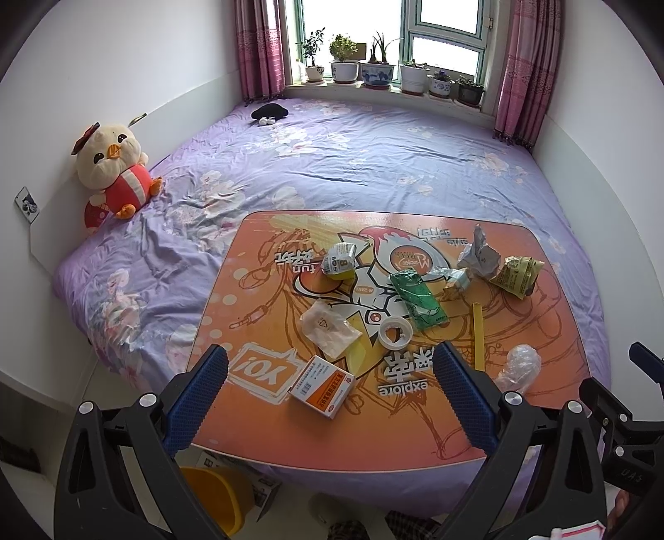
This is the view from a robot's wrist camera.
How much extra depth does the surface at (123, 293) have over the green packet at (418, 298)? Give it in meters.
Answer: 0.293 metres, approximately.
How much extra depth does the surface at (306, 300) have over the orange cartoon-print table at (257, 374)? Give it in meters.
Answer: 0.061 metres, approximately.
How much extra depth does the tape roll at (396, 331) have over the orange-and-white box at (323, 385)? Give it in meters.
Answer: 0.052 metres, approximately.
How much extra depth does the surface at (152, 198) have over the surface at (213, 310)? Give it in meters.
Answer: 0.577 metres, approximately.
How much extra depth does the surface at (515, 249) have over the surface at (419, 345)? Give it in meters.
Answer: 0.094 metres, approximately.
